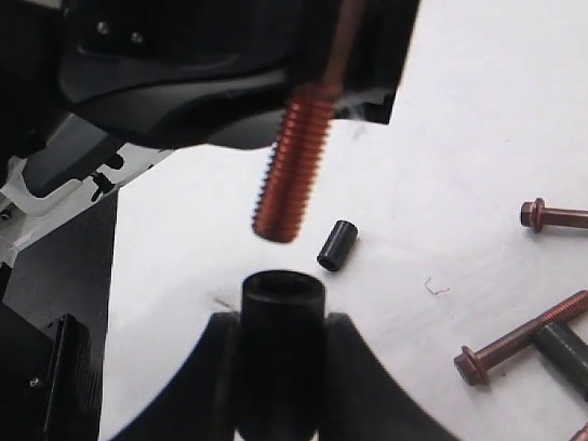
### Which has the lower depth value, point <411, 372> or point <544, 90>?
point <411, 372>

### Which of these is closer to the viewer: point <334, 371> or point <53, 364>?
point <334, 371>

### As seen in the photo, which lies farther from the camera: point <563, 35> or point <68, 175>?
point <68, 175>

